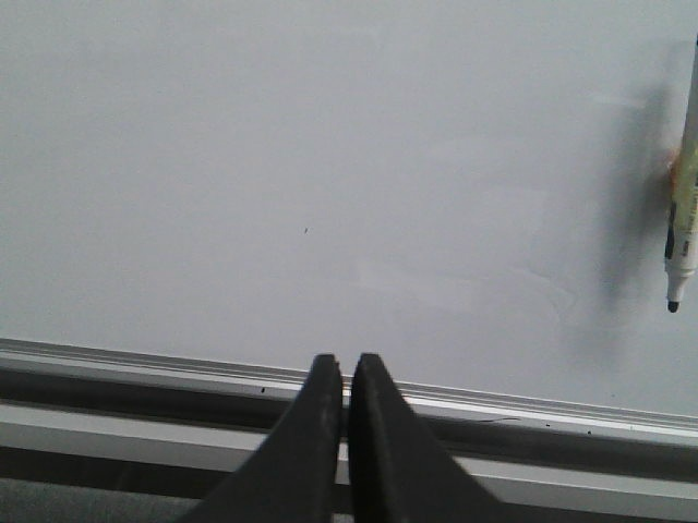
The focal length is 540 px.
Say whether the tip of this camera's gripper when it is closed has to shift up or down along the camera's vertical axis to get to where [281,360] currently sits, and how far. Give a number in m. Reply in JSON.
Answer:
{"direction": "down", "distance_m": 0.034}

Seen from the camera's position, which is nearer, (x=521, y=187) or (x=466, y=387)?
(x=521, y=187)

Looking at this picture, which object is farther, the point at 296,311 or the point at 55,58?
the point at 296,311

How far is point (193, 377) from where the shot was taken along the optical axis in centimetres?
30.0

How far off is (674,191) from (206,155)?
0.222 metres

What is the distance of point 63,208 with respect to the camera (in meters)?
0.269

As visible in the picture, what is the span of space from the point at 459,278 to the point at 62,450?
0.820 ft

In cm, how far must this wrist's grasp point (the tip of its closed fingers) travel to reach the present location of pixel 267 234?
16.7

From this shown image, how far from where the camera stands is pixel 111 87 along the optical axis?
0.821ft

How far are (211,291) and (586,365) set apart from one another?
209 millimetres

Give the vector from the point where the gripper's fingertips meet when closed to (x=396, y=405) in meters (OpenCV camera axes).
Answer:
(0.008, -0.006, -0.028)

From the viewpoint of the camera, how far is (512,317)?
0.290 meters

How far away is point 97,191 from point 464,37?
0.189 m

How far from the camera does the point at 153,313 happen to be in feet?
0.949

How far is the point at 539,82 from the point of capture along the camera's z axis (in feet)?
0.821

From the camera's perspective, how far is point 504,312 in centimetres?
28.9

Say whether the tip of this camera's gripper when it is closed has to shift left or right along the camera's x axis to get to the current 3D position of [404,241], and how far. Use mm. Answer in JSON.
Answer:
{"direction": "right", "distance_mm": 28}

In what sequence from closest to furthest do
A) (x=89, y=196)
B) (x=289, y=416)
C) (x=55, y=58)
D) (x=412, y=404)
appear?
(x=289, y=416), (x=55, y=58), (x=89, y=196), (x=412, y=404)

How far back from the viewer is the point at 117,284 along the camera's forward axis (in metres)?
0.284

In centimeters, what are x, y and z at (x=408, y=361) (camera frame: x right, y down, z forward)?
(3.3, 6.8, 30.0)

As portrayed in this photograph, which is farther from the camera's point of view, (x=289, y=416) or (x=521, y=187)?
(x=521, y=187)

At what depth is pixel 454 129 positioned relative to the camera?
0.843 feet

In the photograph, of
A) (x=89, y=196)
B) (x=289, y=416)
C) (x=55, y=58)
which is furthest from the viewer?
(x=89, y=196)

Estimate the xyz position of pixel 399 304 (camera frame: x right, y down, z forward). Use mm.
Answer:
(27, 35, 288)

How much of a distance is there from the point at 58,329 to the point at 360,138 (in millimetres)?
192

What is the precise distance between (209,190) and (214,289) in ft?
0.177

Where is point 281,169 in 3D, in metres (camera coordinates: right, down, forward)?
(-0.033, -0.035, 0.263)
